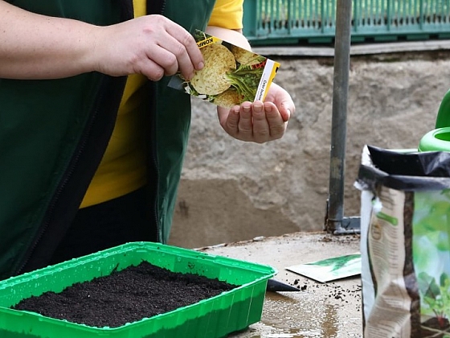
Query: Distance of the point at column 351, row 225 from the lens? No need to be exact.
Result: roughly 2.1 m
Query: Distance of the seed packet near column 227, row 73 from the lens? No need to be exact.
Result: roughly 1.6 m
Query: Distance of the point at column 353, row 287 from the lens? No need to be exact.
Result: roughly 1.6 m
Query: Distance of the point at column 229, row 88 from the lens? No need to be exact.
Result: roughly 1.6 m
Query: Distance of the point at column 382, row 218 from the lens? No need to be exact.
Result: roughly 1.2 m
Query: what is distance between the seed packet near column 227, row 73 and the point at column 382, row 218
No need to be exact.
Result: roughly 0.4 m
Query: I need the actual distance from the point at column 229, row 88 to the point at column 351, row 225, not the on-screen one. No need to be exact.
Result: roughly 0.6 m
